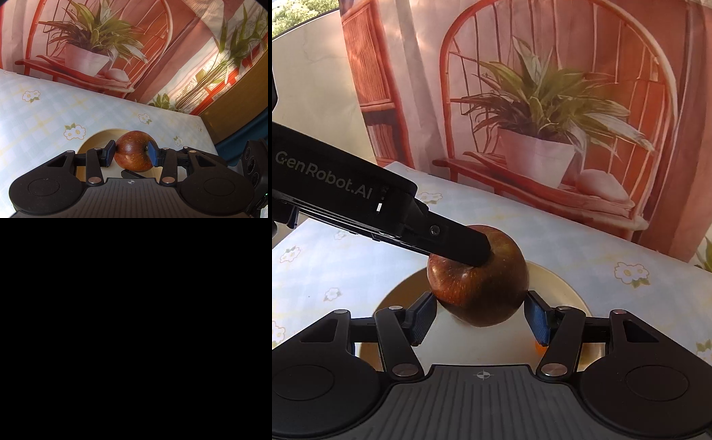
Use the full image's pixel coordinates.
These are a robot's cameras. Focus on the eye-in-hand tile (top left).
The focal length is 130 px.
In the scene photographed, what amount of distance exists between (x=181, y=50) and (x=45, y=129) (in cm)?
43.9

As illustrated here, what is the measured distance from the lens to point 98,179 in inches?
2.47

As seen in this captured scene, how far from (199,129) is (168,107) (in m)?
0.196

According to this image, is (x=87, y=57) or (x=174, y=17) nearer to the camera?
(x=174, y=17)

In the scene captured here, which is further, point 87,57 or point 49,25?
point 87,57

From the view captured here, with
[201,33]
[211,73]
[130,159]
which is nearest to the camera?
[130,159]

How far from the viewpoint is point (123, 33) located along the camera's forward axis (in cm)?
28.6

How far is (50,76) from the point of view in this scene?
34.9 cm

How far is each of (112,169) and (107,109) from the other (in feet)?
0.487

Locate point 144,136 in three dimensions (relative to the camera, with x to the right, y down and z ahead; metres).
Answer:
(0.018, 0.029, 0.165)

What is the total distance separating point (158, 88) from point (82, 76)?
0.303 meters

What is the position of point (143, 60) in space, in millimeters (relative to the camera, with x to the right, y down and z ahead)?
(38, -170, 373)

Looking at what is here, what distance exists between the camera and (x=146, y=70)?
41.1 centimetres

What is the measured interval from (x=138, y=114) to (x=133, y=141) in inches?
8.41

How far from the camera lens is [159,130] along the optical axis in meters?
0.365

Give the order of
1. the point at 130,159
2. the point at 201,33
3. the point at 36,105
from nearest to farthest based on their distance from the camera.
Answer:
1. the point at 130,159
2. the point at 36,105
3. the point at 201,33

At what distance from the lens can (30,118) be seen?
0.625ft

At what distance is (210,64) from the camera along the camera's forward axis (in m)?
0.423

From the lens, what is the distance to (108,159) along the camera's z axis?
106 mm

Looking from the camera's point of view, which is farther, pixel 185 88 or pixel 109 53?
pixel 185 88

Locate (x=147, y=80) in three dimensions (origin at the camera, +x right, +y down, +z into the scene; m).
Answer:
(0.059, -0.125, 0.457)

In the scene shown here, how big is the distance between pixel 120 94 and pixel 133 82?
0.222 feet

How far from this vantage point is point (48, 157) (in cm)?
17.5
